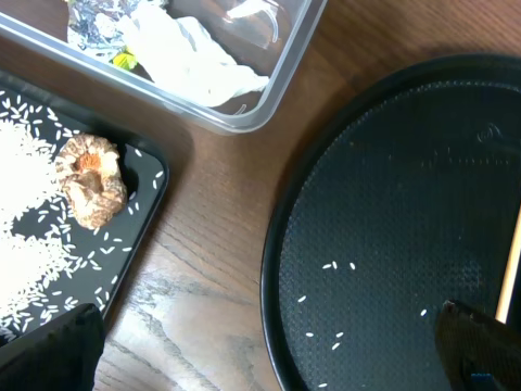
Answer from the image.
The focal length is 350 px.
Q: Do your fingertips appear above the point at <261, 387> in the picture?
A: yes
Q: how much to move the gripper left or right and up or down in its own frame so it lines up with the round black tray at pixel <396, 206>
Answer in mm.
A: right: 102 and down: 61
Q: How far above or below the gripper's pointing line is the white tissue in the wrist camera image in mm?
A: up: 42
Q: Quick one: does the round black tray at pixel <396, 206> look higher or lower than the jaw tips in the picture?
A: higher
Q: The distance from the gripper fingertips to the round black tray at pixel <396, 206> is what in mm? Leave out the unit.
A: 217
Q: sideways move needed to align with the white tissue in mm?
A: left: 53
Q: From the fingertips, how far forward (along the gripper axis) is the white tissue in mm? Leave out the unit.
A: 188
